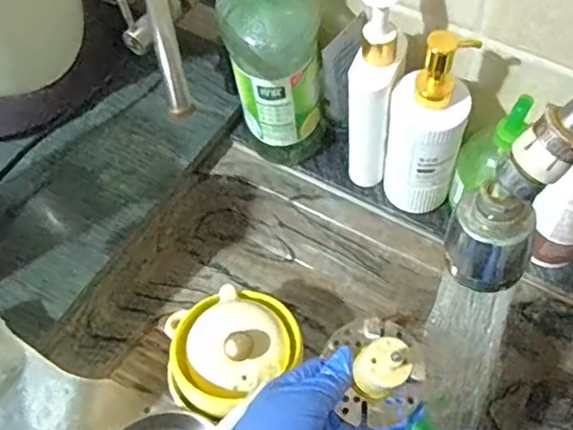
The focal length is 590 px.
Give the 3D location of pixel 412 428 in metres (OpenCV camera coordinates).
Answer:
(0.092, 0.153, 0.402)

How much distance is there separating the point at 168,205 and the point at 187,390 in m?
0.209

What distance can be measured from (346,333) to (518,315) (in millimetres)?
275

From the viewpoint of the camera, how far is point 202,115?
746 mm

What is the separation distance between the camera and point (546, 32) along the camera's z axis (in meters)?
0.490

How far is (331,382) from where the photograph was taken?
0.386 meters

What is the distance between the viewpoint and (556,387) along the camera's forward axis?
0.674m

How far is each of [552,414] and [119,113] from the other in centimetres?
64.4

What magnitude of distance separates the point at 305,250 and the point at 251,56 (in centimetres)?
24.9

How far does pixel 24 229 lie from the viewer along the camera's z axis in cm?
65.7

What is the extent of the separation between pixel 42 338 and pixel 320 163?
13.35 inches

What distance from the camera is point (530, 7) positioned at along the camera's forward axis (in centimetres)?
48.6

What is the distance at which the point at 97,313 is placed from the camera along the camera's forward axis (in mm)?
657

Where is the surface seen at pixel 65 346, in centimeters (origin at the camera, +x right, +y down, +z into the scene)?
(-22.5, 13.9, 63.7)

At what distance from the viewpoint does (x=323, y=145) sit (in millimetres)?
656

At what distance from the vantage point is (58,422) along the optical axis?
21.68 inches

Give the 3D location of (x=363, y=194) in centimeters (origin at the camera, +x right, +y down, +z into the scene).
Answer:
(9.3, -2.2, 67.2)
